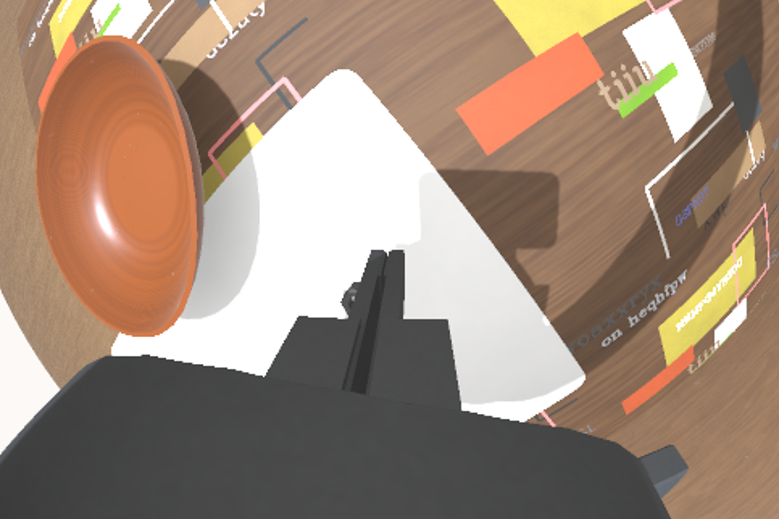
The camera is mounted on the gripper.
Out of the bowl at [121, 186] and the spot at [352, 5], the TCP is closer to the spot at [352, 5].
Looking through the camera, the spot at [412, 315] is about 6.1 inches away.
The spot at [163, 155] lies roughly 5.3 inches from the fingertips.
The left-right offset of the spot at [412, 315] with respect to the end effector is 0.3 inches to the right.
